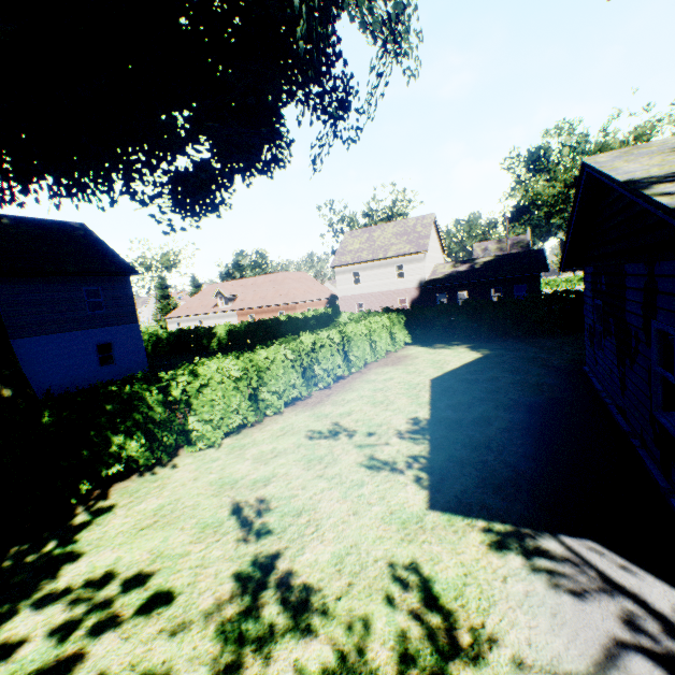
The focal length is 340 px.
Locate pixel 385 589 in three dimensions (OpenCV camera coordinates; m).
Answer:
(0.60, 3.16, 4.31)

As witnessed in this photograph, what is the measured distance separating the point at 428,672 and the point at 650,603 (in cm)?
257

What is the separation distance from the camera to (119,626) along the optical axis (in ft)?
14.0

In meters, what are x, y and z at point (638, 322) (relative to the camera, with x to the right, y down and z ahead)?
(5.49, -0.26, 6.26)

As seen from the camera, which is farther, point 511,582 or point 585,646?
point 511,582

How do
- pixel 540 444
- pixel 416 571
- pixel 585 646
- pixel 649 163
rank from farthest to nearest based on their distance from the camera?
pixel 540 444
pixel 649 163
pixel 416 571
pixel 585 646

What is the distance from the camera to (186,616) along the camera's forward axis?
428cm

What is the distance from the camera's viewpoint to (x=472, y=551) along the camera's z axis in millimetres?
4729

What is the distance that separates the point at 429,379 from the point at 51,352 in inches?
815

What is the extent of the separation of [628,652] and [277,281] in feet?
155

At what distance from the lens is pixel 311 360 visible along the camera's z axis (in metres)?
14.8

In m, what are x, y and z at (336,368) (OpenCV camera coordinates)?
(-0.02, 1.28, 14.38)

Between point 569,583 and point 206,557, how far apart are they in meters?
4.92

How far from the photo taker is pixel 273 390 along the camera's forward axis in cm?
1129

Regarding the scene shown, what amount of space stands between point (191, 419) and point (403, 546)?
20.7 ft

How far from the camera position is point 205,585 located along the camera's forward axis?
473 cm

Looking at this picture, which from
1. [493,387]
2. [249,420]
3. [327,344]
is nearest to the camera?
[249,420]

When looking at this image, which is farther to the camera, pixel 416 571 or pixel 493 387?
pixel 493 387

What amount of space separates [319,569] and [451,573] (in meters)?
1.76

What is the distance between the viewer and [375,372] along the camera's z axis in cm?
1573

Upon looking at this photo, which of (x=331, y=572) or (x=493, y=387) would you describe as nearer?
(x=331, y=572)

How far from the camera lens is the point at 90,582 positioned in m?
5.06

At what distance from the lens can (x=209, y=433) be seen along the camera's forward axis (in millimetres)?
9126
